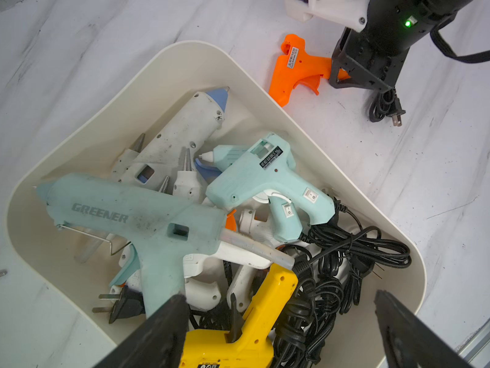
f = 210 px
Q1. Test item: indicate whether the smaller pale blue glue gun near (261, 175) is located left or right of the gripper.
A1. left

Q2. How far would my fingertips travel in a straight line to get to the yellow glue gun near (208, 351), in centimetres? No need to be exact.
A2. around 13 centimetres

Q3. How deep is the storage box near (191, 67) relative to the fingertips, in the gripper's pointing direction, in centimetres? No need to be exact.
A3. around 20 centimetres

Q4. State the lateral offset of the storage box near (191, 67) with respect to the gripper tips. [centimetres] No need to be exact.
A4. left: 9 centimetres

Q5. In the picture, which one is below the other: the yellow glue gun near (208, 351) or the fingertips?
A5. the yellow glue gun near (208, 351)

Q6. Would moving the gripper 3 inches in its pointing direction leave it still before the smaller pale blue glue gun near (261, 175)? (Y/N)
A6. Y

